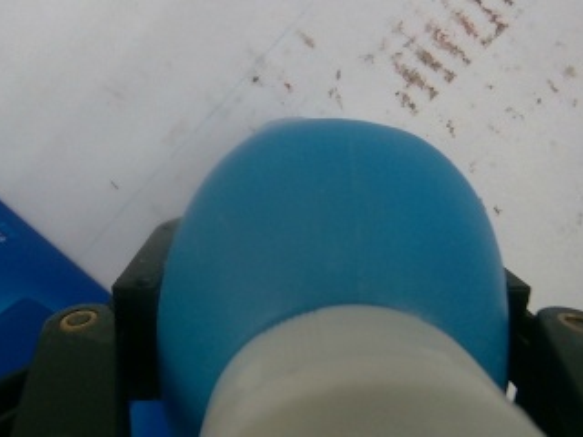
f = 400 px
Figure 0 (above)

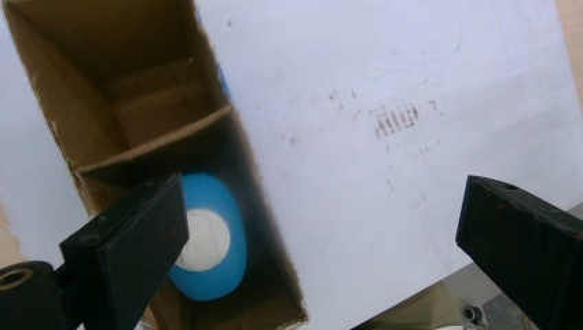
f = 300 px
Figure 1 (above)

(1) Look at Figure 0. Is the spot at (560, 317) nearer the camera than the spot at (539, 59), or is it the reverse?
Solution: Should be the spot at (560, 317).
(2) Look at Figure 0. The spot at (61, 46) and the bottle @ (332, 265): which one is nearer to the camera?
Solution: The bottle @ (332, 265), it seems.
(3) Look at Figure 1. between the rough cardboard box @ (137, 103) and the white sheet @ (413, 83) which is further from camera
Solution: The white sheet, it's more distant.
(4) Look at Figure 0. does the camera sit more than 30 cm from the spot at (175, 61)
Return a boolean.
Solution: false
